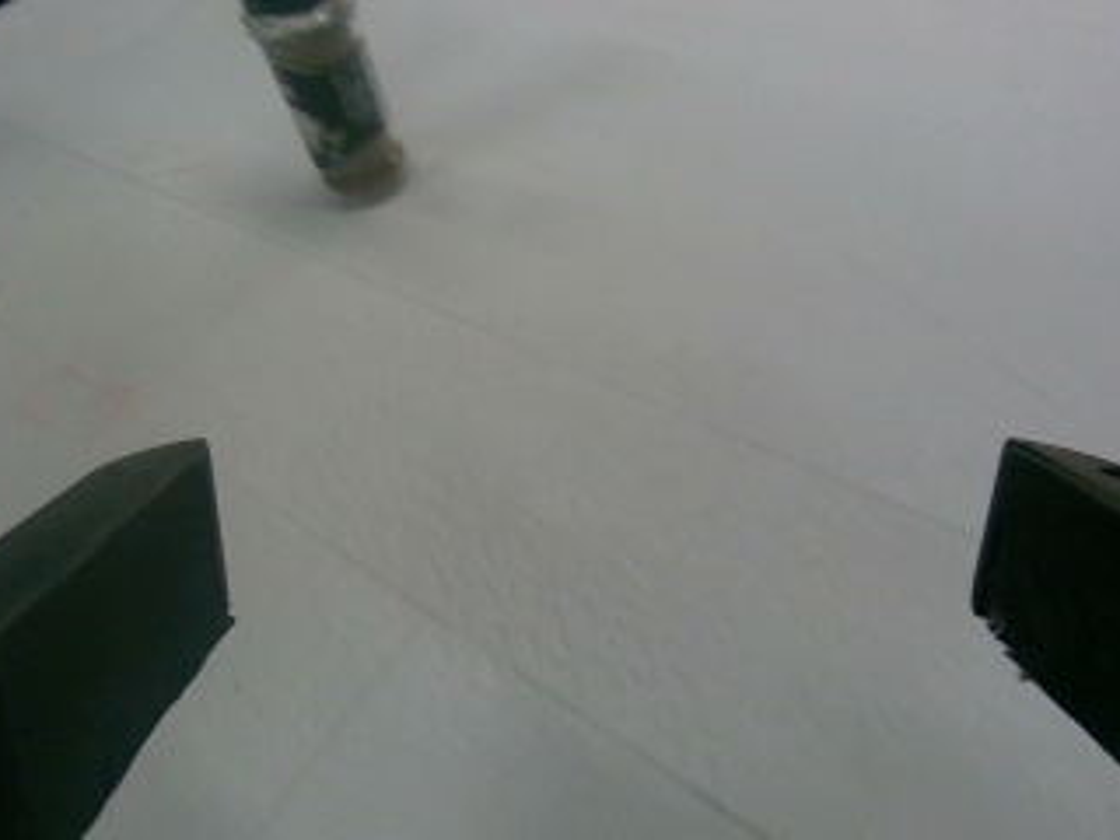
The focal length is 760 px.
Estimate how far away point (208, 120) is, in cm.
38.9
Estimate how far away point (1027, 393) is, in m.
0.222
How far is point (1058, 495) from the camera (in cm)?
7.8
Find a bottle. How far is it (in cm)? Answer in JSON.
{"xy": [334, 106], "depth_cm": 28.8}
